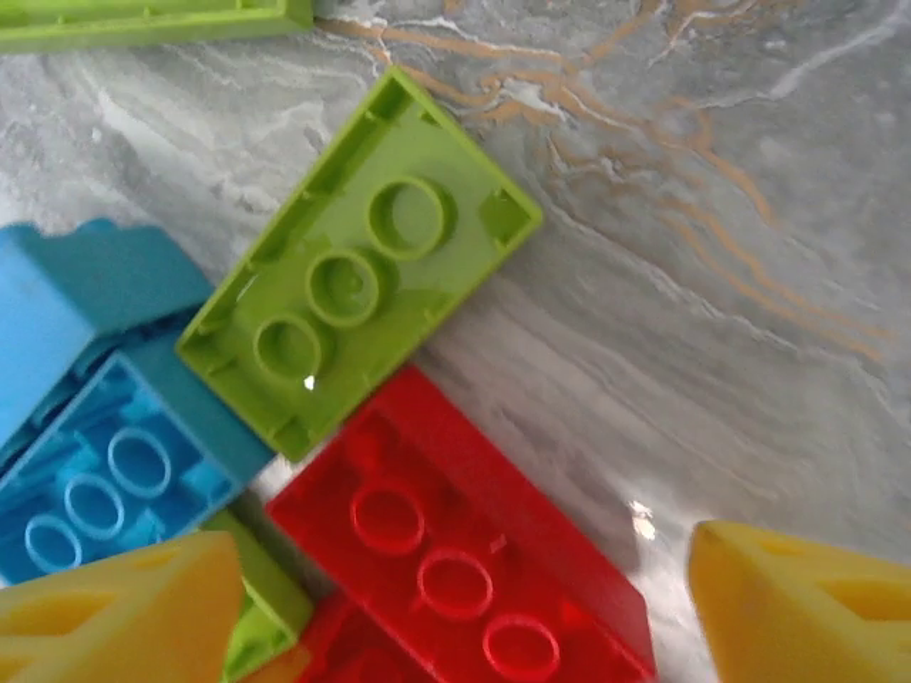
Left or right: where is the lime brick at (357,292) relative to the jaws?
Left.
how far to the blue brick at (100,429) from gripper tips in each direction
Left: 2.8 in, up: 0.4 in and forward: 0.8 in.
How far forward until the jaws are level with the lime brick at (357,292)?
0.9 in.
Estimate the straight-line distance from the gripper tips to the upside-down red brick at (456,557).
0.1 in.
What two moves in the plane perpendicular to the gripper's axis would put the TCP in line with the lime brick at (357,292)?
Left: 0.7 in and up: 1.5 in.
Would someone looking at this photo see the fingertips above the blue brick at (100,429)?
No.
